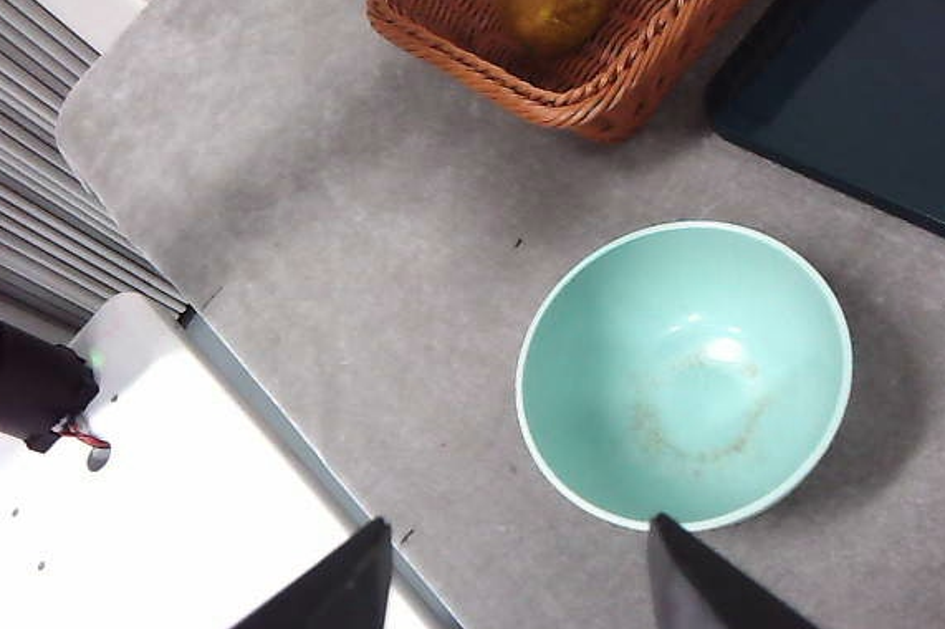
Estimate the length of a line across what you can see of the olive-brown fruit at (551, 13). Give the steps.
True span ≈ 5.7 cm
Edge pixels: (498, 13), (606, 13)
Apparent span = 606 - 498 = 108 px
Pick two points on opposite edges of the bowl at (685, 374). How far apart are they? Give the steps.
True span ≈ 12.3 cm
Edge pixels: (515, 376), (851, 376)
Apparent span = 851 - 515 = 336 px
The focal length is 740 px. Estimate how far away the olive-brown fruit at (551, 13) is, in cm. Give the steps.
Distance = focal length * true span / apparent span = 740 * 5.7 / 108 = 39.1 cm
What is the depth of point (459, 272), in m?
0.396
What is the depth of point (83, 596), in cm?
41.2
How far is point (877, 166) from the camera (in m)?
0.319
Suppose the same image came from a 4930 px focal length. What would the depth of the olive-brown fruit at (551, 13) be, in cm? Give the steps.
Distance = focal length * true span / apparent span = 4930 * 5.7 / 108 = 260.2 cm
